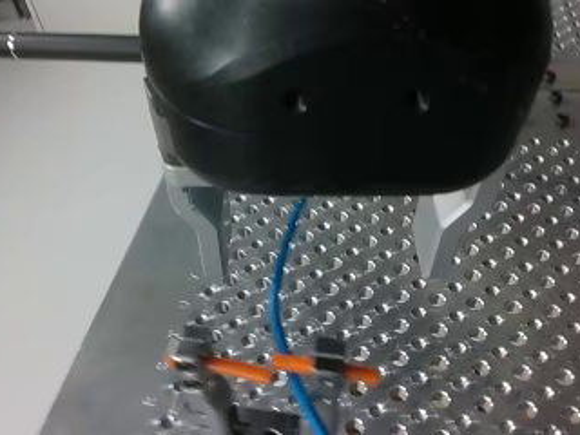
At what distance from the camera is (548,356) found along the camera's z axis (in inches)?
11.16

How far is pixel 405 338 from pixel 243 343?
0.286 feet

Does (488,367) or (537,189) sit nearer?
(488,367)

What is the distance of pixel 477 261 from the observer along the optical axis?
1.081ft

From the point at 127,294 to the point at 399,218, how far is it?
17.7cm

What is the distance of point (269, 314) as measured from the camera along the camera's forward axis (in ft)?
1.02

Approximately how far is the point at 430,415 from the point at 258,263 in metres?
0.13

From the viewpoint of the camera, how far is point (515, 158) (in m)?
0.39

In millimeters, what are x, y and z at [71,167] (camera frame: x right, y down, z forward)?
(-579, -132, 1460)

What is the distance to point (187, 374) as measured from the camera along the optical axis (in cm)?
11.1

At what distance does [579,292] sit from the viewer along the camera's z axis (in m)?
0.31

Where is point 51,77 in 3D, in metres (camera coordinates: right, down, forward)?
(-0.778, -0.458, 1.805)

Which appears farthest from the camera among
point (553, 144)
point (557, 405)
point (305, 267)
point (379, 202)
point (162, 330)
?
point (553, 144)

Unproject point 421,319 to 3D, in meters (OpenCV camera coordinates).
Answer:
(0.072, 0.056, 0.303)

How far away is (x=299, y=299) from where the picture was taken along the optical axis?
317mm

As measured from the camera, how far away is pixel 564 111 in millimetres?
428

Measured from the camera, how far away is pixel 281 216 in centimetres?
37.0

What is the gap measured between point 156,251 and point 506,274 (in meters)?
0.21

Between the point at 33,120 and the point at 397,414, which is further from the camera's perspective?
the point at 33,120

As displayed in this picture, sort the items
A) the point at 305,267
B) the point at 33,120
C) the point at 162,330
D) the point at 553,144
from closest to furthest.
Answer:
the point at 162,330, the point at 305,267, the point at 553,144, the point at 33,120

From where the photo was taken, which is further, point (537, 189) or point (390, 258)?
point (537, 189)

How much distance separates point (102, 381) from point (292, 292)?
0.374 ft

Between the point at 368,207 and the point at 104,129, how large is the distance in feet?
4.49
